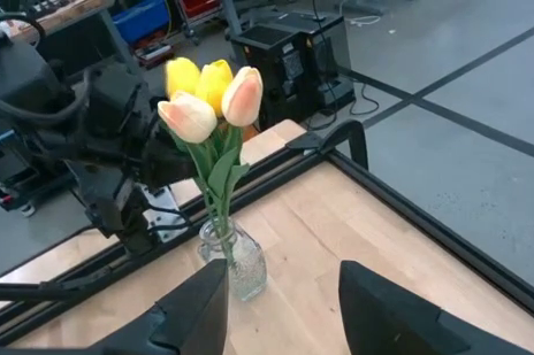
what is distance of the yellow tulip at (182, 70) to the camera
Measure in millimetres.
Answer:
~313 millimeters
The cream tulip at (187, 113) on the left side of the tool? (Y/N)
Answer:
Y
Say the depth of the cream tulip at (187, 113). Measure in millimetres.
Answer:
~288 millimeters
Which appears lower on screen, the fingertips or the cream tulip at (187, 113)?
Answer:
the fingertips
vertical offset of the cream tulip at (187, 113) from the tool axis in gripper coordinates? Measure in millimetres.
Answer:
24 millimeters up
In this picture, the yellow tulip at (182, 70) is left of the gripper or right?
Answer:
left
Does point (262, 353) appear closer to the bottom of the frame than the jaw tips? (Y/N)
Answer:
Y
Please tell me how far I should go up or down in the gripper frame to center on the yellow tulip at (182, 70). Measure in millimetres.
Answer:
55 millimeters up
